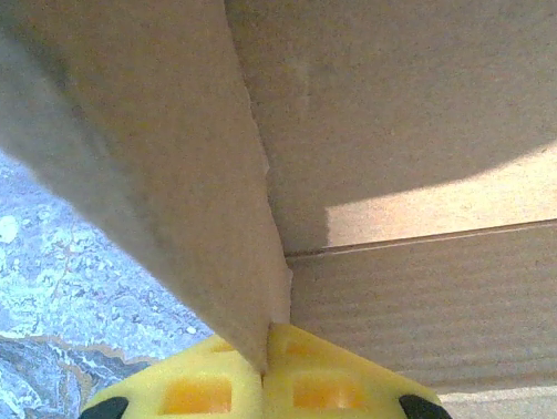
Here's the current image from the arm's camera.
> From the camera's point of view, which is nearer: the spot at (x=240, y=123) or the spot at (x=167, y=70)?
the spot at (x=167, y=70)
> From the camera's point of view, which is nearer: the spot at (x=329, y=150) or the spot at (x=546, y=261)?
the spot at (x=329, y=150)
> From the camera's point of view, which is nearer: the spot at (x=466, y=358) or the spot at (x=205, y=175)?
the spot at (x=205, y=175)
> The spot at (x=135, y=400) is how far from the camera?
roughly 0.063 m
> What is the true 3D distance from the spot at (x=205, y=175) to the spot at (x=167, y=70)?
roughly 0.016 m
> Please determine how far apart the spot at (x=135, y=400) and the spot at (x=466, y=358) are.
roughly 0.095 m
